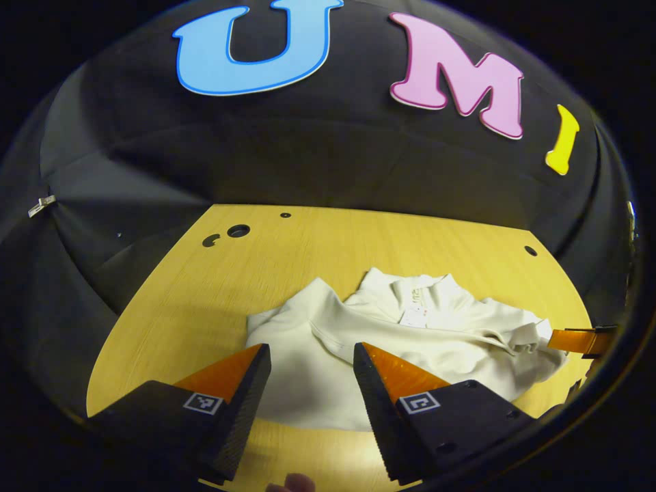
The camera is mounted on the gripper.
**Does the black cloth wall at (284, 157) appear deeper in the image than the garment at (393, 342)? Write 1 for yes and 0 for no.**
1

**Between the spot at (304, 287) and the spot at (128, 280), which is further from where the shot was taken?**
spot at (128, 280)

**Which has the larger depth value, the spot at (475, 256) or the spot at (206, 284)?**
spot at (475, 256)

